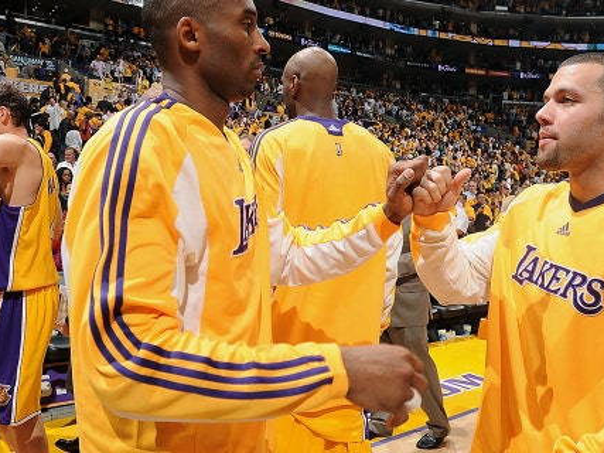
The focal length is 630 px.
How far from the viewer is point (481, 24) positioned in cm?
3505

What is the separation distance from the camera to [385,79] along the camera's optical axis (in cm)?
3283

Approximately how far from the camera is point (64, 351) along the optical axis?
5101mm

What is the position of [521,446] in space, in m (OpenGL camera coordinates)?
(0.63, -0.63, -1.77)

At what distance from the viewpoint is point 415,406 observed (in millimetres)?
1277

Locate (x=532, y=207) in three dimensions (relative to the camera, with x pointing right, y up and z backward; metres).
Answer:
(0.74, 0.06, -1.97)

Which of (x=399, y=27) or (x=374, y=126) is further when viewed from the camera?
(x=399, y=27)

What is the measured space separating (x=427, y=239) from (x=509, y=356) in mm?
432

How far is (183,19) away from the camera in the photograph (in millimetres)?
1540

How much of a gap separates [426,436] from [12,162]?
121 inches

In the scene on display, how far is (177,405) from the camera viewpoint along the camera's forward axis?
1.19 meters

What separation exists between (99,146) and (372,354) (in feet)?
2.34

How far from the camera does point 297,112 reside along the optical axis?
2970 millimetres

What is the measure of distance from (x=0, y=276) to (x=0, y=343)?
341mm

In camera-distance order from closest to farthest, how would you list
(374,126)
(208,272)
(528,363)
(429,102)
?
(208,272) < (528,363) < (374,126) < (429,102)

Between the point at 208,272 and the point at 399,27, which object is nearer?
the point at 208,272

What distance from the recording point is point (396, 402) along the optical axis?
46.6 inches

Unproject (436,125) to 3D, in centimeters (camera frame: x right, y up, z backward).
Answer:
(608, 458, -2818)

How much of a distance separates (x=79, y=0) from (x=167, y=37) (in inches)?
991

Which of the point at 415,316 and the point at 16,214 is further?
the point at 415,316

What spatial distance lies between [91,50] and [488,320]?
20487 millimetres

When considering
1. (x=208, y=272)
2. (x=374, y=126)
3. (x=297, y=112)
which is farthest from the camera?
(x=374, y=126)

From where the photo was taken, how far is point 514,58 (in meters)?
35.3
